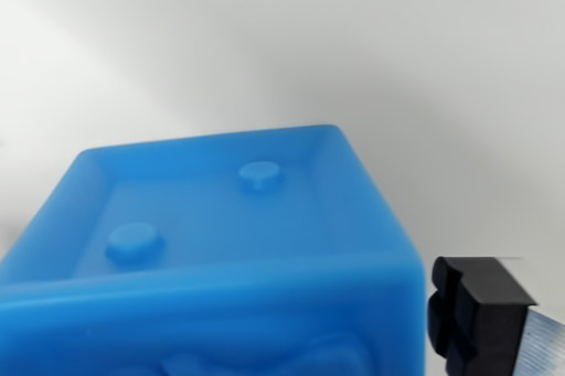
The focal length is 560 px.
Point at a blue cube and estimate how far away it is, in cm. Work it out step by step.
Position in the image: (237, 258)
Edges: (7, 255), (417, 255)
Size in pixels = 417 − 7 = 410 px
Real size ≈ 5.4 cm
Depth = focal length × real size ÷ size in pixels = 560 × 5.4 ÷ 410 = 7.4 cm
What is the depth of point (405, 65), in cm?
11.1
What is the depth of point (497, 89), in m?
0.11
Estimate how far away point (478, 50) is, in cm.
11.0
